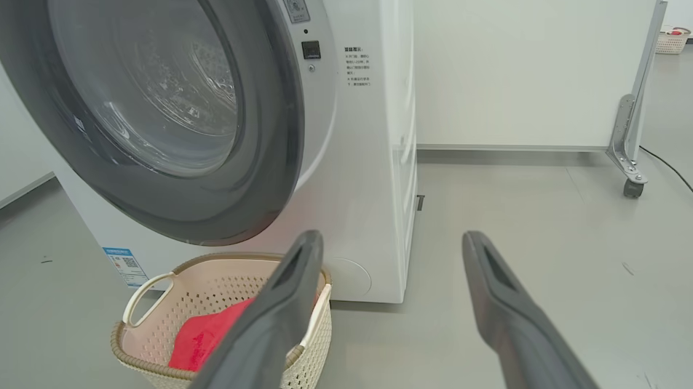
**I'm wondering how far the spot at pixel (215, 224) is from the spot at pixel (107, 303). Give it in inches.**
17.1 in

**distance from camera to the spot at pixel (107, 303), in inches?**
29.5 in

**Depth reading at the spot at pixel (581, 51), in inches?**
33.2 in

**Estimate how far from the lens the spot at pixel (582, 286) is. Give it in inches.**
24.4 in

